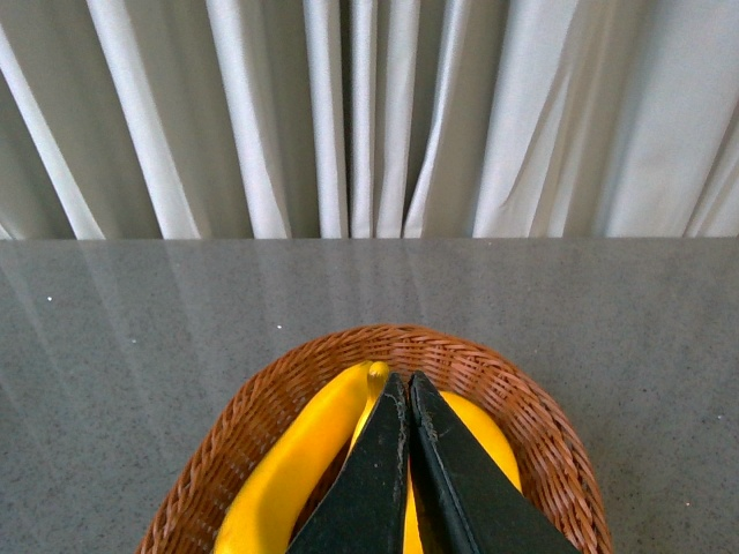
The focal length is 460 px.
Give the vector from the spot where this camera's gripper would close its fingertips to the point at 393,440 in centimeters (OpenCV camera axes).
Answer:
(-0.4, 0.4, -2.5)

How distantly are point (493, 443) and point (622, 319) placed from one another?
0.909 feet

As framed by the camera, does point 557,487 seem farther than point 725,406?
No

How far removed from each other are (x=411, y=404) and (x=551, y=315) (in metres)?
0.453

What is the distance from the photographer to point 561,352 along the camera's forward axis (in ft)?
1.472

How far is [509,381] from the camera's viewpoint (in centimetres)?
33.5

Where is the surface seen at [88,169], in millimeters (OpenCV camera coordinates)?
(-388, -156, 628)

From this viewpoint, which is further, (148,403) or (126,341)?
(126,341)

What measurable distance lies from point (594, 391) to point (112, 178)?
67.0 cm

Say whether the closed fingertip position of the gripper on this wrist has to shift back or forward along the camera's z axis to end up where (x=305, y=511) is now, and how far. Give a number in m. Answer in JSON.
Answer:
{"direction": "forward", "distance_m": 0.204}

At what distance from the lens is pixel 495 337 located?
0.471 m

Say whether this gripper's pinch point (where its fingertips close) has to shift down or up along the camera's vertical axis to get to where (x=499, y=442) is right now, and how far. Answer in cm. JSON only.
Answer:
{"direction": "down", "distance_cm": 8.3}

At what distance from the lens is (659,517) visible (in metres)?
0.311

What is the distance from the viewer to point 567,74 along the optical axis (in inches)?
19.50

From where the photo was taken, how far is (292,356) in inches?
14.15

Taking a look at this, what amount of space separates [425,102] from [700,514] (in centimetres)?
47.5

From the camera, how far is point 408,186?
24.21 inches

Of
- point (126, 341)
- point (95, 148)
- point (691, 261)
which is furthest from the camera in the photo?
point (95, 148)

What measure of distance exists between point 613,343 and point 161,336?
0.467 m

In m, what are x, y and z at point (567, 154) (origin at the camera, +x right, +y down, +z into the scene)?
(0.250, -0.162, 0.577)

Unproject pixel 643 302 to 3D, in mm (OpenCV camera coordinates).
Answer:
(308, 24, 513)

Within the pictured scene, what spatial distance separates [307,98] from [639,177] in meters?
0.435

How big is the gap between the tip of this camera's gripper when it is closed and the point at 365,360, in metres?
0.284

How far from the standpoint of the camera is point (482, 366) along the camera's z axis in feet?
1.151

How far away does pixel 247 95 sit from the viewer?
544 millimetres

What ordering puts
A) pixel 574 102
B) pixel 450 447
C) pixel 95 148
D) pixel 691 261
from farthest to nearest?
pixel 95 148, pixel 691 261, pixel 574 102, pixel 450 447
